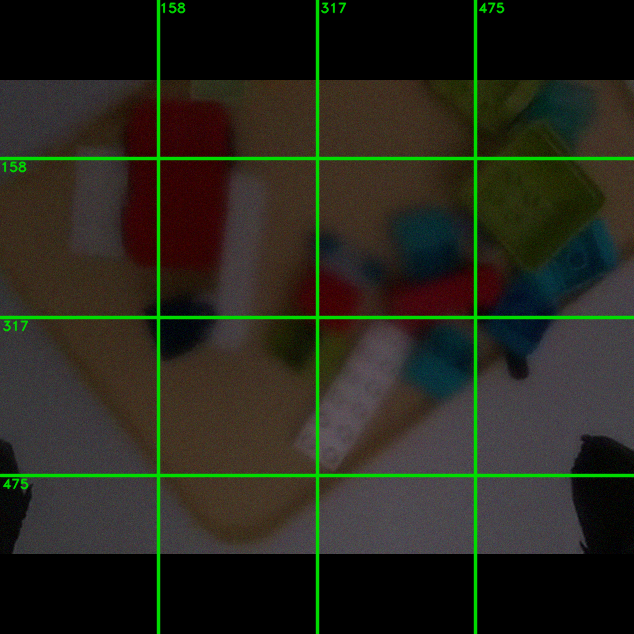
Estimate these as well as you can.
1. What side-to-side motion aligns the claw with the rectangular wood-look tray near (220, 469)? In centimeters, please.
4.9 cm left
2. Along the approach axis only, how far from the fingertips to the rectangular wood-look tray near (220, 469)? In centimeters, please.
19.4 cm
